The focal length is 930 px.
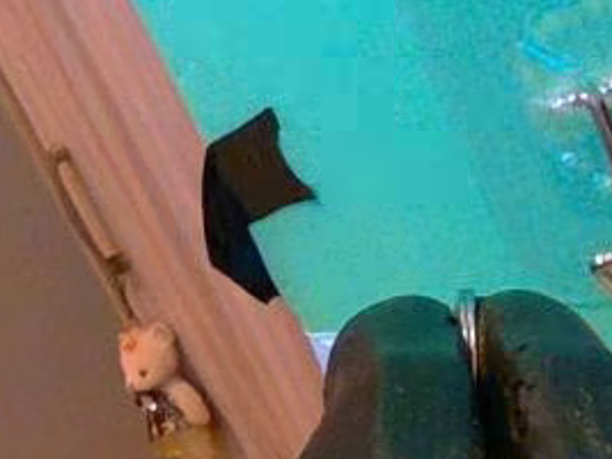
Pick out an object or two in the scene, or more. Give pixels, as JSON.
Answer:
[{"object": "thin metal key ring", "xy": [468, 313]}]

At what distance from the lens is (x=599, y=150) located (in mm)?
115

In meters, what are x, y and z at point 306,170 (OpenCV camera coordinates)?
(0.000, -0.011, 0.180)

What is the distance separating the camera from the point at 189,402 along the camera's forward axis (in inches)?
34.69

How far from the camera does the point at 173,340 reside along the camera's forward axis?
2.887 feet

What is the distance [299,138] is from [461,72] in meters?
0.054

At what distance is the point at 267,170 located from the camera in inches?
7.55

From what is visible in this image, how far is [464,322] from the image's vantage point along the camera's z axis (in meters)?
0.090

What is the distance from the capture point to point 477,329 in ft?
0.286

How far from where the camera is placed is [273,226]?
201 mm

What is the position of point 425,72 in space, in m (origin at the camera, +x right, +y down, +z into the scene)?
(0.017, -0.023, 0.134)

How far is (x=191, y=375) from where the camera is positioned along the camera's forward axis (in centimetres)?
89.0

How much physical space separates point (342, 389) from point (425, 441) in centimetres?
1.2
